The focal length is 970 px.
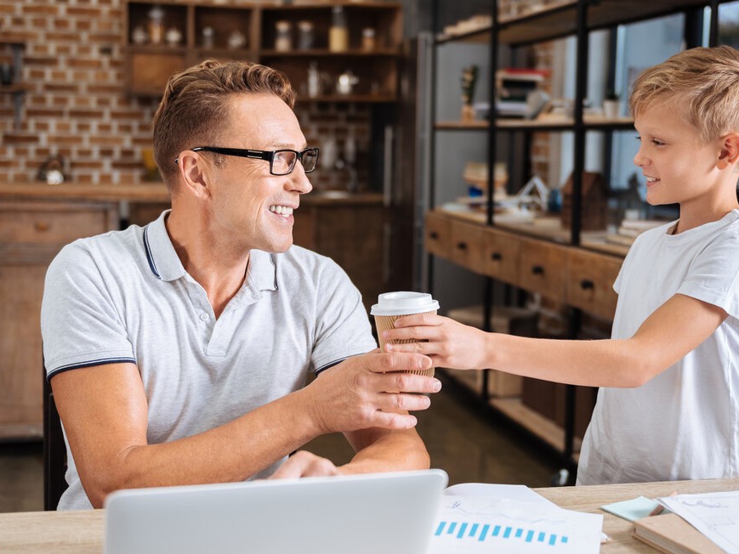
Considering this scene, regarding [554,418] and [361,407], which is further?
[554,418]

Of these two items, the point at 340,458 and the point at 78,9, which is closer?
the point at 340,458

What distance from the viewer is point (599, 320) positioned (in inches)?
169

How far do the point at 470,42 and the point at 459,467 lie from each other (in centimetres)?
255

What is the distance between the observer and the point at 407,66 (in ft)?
19.1

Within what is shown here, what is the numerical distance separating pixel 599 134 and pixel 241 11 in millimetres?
2818

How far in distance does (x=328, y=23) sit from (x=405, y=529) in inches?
229

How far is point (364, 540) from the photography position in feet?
3.19

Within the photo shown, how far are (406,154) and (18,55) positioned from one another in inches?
101

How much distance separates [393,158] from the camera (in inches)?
239

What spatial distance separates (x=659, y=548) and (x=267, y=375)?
29.5 inches

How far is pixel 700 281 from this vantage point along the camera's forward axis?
1572 mm

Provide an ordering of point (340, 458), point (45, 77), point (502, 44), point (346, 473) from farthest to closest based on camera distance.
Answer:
point (45, 77)
point (502, 44)
point (340, 458)
point (346, 473)

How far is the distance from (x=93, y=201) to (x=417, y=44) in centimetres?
244

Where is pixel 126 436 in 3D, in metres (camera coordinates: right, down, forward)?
(-0.36, 0.24, 1.47)

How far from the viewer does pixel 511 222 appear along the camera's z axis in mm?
4270

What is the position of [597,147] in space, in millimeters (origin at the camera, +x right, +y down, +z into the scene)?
(1113, -634, 4679)

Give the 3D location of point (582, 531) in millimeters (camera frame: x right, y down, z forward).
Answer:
(276, 329, 1240)

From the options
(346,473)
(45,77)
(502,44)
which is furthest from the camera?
(45,77)

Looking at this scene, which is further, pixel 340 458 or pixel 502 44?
pixel 502 44

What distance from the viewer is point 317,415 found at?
1.45 metres

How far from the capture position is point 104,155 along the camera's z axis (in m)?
6.47

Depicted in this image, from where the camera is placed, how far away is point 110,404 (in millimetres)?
1489
